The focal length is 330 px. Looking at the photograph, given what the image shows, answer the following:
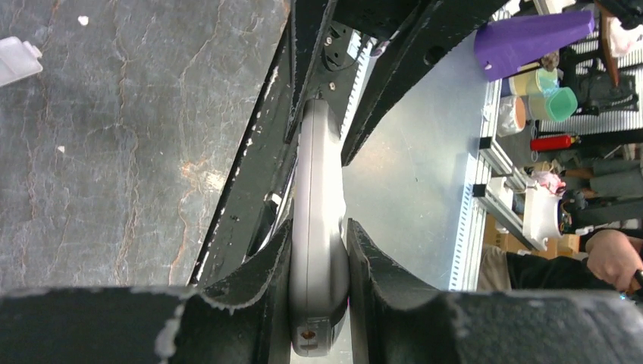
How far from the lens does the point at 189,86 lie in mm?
294

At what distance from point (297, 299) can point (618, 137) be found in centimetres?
429.6

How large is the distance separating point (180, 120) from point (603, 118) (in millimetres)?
4185

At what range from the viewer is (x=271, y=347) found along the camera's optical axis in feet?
0.239

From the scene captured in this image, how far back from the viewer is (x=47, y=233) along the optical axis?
0.223 m

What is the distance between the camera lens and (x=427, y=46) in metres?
0.136

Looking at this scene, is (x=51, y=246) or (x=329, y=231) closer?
(x=329, y=231)

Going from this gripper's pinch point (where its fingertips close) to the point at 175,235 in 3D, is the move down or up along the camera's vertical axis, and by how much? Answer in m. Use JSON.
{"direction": "down", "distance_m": 0.026}

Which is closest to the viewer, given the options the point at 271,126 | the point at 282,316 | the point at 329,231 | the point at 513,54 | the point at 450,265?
the point at 282,316

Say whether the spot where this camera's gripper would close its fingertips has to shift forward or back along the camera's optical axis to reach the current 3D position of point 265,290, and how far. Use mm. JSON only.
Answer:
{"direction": "back", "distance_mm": 77}

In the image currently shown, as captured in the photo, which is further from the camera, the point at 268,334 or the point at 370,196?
the point at 370,196

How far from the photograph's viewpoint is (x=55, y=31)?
230 mm

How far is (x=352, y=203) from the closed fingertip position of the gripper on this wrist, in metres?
0.287

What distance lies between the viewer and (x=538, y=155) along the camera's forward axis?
369.2 centimetres

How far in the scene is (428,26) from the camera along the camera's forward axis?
128mm

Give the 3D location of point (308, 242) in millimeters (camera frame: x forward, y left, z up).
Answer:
(113, 6, -21)

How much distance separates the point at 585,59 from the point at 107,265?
391.4 cm

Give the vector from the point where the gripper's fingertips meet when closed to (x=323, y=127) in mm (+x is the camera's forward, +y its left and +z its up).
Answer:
(10, -1, 46)

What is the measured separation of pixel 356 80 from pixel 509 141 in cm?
316.0

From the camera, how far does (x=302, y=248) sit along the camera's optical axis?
0.112 metres

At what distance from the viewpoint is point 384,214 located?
48.0 centimetres

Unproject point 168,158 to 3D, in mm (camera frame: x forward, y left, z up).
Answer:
(280, 136, 21)

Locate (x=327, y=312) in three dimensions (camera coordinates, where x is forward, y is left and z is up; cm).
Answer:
(10.4, 0.0, -4.1)

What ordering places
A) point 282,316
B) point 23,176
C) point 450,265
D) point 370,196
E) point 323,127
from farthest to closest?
point 450,265 > point 370,196 > point 23,176 > point 323,127 > point 282,316

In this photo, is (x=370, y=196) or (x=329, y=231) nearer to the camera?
(x=329, y=231)

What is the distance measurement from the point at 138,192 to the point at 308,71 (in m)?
0.189

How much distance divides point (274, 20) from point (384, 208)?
0.936 ft
